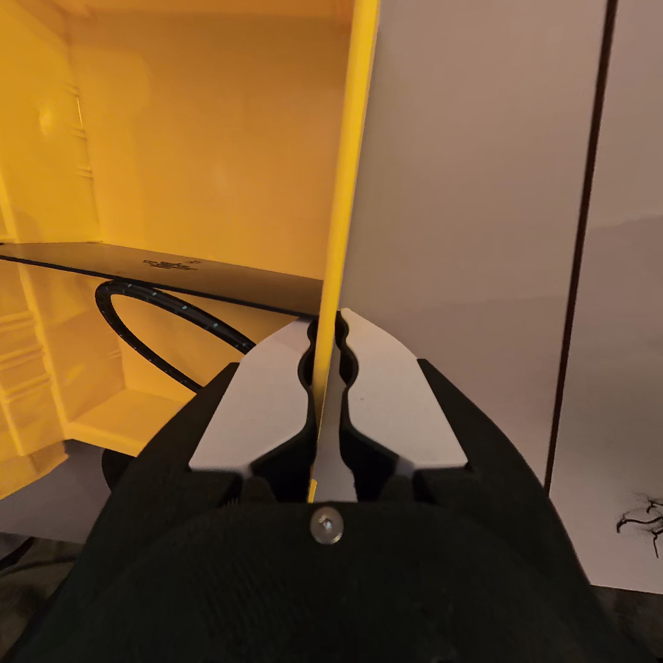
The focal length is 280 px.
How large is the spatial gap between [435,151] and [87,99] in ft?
0.723

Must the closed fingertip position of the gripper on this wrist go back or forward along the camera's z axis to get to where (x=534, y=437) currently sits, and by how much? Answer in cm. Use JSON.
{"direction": "forward", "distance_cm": 5.2}

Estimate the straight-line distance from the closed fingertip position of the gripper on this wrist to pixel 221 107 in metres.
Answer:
0.141

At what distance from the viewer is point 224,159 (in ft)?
0.565

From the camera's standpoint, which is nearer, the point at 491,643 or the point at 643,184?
the point at 491,643

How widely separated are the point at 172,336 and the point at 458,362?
0.214m

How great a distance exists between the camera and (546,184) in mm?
148

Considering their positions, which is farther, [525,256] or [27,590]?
[27,590]

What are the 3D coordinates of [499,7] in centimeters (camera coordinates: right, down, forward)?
(7.8, -15.1, 12.9)

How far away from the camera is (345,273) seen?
18.4cm

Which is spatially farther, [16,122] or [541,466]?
[541,466]

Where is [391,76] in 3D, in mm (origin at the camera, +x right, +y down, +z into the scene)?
(32, -133, 146)

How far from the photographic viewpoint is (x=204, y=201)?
0.183 metres

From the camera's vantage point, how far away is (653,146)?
14.4cm

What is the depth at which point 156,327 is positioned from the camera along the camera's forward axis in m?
0.218

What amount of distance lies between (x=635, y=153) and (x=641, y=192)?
0.071ft

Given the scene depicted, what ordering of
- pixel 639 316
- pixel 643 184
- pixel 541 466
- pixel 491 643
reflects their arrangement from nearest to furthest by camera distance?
pixel 491 643
pixel 643 184
pixel 639 316
pixel 541 466

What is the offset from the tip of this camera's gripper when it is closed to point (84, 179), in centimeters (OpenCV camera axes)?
(-16.8, -9.8, 4.6)

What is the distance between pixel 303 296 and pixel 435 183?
3.97 inches

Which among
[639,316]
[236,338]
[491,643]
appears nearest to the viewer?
[491,643]

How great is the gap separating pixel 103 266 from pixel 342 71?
0.519 feet

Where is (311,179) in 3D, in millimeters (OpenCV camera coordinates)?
(-12, -90, 164)

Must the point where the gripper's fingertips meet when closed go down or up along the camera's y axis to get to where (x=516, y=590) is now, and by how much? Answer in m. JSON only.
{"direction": "down", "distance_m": 0.047}

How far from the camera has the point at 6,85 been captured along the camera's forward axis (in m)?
0.150

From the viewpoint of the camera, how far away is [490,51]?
0.443 ft

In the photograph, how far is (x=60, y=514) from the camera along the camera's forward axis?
36.2 centimetres

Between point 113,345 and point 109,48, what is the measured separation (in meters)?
0.197
